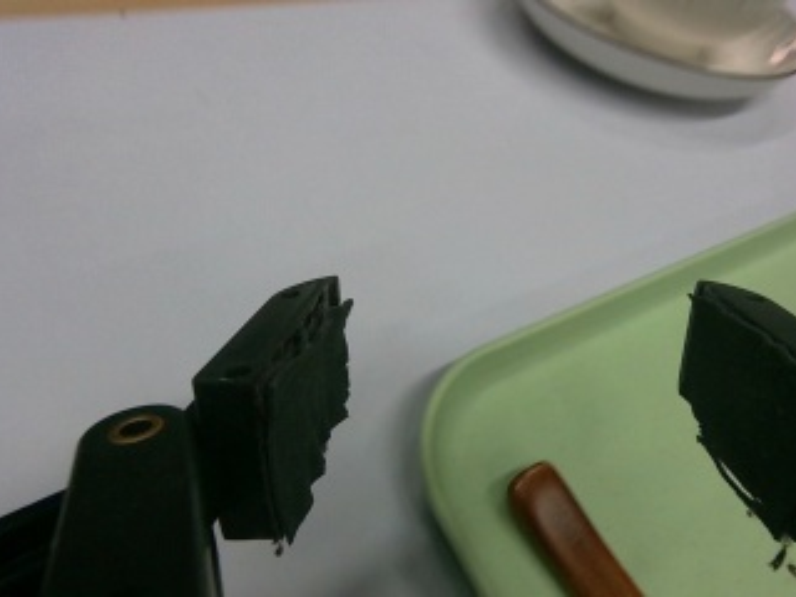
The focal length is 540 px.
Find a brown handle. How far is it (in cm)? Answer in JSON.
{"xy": [548, 511], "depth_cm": 13.3}
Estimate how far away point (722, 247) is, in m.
0.207
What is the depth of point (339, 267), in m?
0.183
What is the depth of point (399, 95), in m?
0.254
